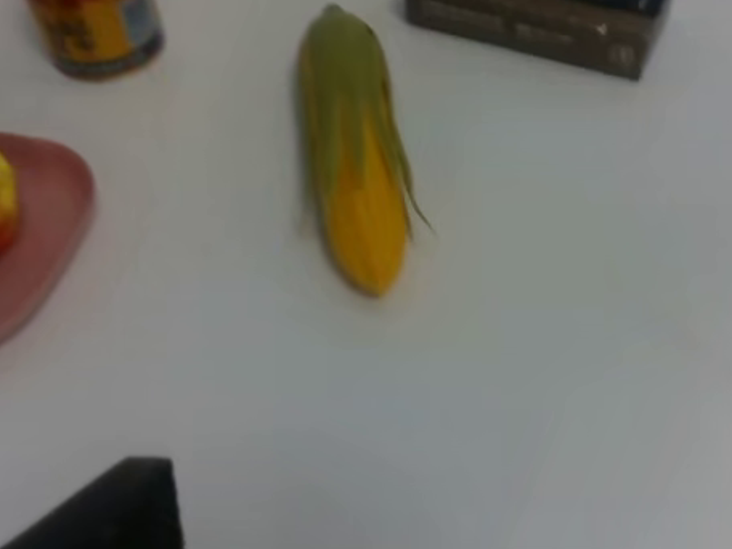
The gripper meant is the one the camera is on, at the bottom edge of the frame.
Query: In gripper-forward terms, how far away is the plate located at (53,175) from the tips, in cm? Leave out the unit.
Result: 37.1
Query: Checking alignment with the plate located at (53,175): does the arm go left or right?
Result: left
